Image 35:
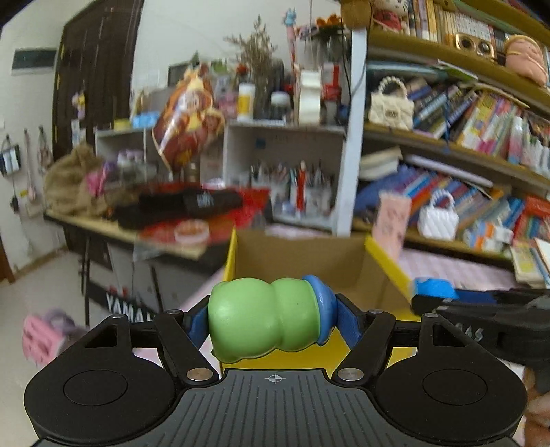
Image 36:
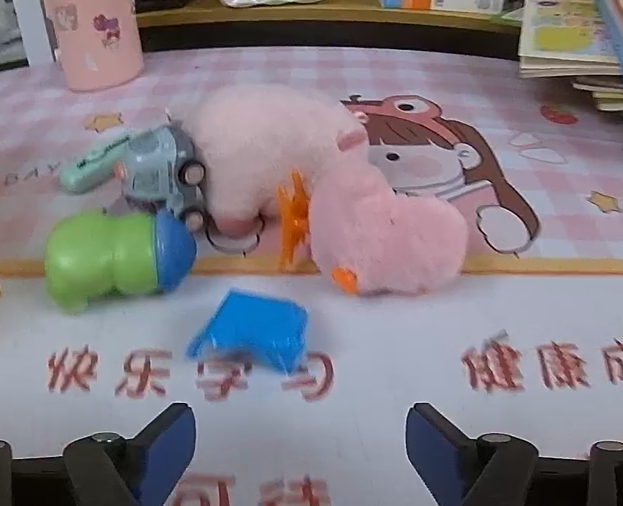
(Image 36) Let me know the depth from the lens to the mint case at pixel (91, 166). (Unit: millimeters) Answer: 348 millimetres
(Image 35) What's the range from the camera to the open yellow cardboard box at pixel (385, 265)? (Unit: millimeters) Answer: 376 millimetres
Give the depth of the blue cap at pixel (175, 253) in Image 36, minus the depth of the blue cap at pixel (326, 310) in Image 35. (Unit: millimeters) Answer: 128 millimetres
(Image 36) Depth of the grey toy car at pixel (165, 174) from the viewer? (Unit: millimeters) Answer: 267 millimetres
